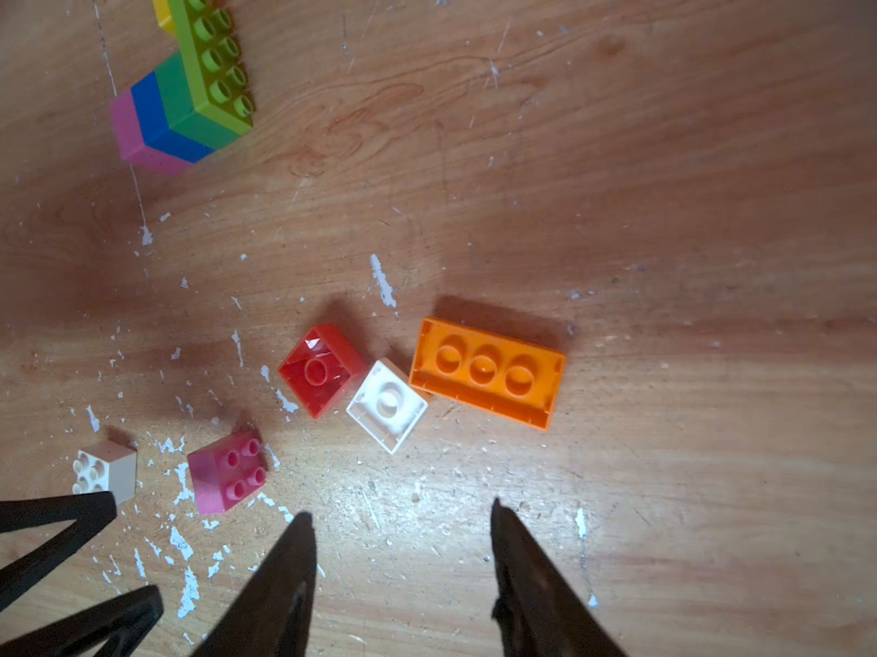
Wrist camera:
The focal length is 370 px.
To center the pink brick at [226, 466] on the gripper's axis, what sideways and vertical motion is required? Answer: Left by 9.8cm; down by 6.9cm.
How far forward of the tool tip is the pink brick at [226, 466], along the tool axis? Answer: 8.3cm.
